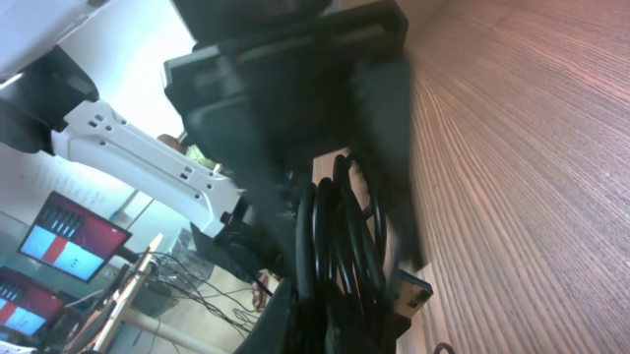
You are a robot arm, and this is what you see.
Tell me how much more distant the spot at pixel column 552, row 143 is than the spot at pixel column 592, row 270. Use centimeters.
8.3 cm

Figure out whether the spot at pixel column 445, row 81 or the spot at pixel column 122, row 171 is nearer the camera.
the spot at pixel column 122, row 171

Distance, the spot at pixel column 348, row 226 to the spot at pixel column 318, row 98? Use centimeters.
4.6 cm

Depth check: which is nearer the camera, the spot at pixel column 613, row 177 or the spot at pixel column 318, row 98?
the spot at pixel column 318, row 98

